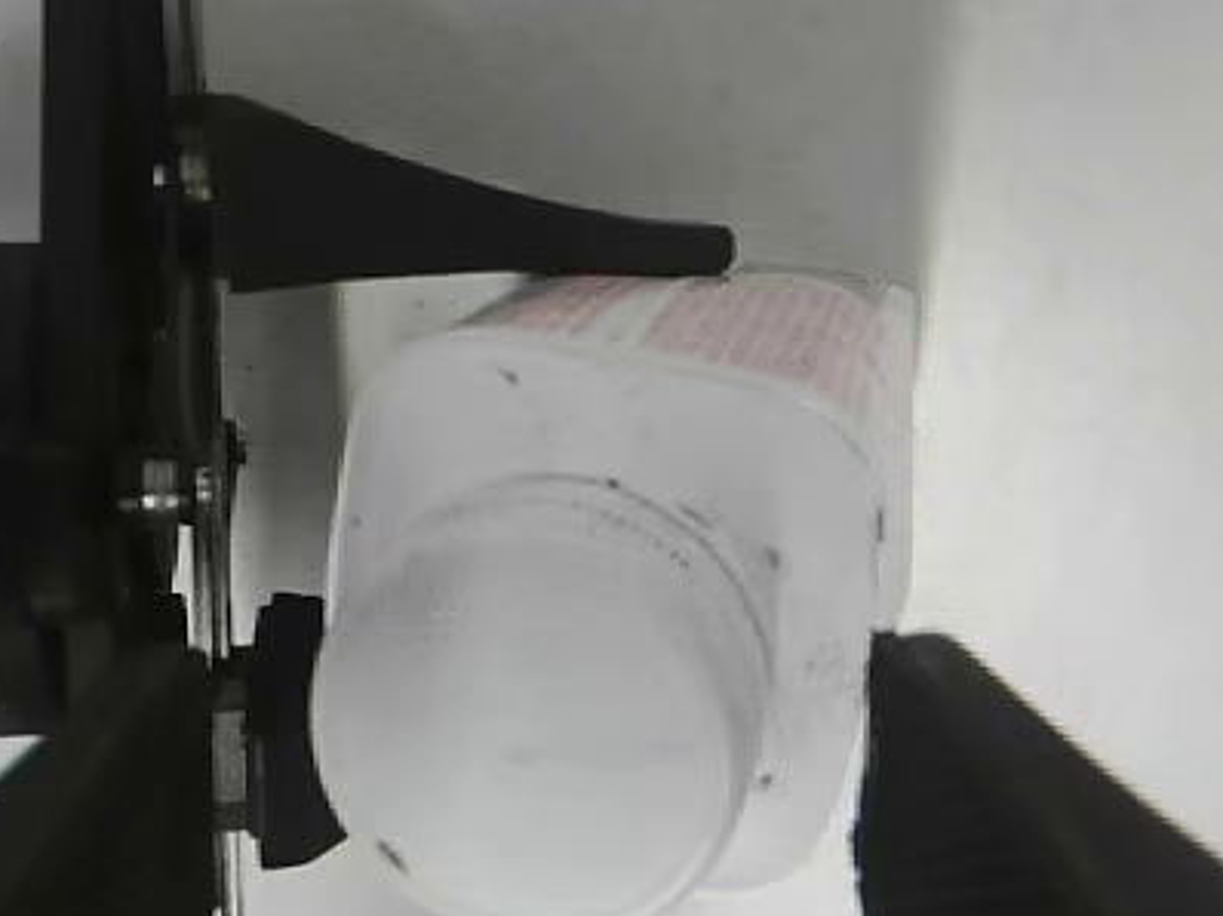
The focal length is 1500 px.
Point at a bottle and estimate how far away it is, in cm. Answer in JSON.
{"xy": [619, 551], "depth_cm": 11.8}
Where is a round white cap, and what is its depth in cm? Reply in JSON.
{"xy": [536, 717], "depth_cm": 11.6}
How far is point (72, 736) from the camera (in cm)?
10.0
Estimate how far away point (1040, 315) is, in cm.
22.6
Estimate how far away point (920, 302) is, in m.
0.229
